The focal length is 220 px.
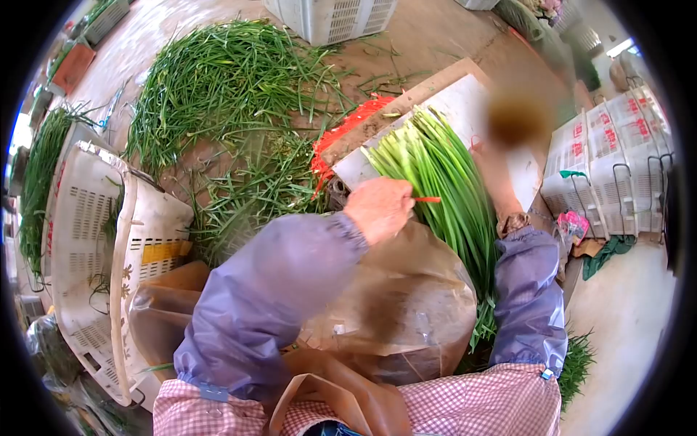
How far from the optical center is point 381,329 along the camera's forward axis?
0.303m

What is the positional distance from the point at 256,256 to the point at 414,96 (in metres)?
0.424

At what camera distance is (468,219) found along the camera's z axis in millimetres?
314

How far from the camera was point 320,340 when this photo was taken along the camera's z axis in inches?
17.00

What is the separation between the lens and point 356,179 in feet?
1.174

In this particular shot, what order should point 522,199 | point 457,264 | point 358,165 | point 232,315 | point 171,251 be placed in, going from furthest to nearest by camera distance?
1. point 171,251
2. point 522,199
3. point 358,165
4. point 457,264
5. point 232,315

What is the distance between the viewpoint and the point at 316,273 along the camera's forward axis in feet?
0.694

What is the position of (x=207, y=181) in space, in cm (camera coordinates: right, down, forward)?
(-44.5, -12.8, 63.1)

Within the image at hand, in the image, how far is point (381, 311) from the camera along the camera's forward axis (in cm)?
30.8

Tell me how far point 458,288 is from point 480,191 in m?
0.156

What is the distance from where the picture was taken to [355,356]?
30.7 cm

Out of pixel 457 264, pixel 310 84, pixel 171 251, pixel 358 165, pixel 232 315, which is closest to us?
pixel 232 315

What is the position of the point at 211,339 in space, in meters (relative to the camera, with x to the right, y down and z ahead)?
(-0.134, 0.123, 0.176)

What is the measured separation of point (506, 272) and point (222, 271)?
387 millimetres

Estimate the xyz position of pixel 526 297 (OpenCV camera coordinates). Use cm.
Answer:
(27.3, 11.4, 22.9)

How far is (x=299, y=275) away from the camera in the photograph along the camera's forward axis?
212 millimetres

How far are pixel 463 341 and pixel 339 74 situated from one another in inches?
35.44

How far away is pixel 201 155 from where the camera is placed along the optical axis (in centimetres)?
64.5

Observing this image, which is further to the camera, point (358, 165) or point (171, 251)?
point (171, 251)

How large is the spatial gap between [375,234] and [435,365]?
0.680ft

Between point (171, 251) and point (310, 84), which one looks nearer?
point (171, 251)

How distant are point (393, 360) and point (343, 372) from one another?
0.298 feet

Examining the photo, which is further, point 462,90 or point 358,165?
point 462,90
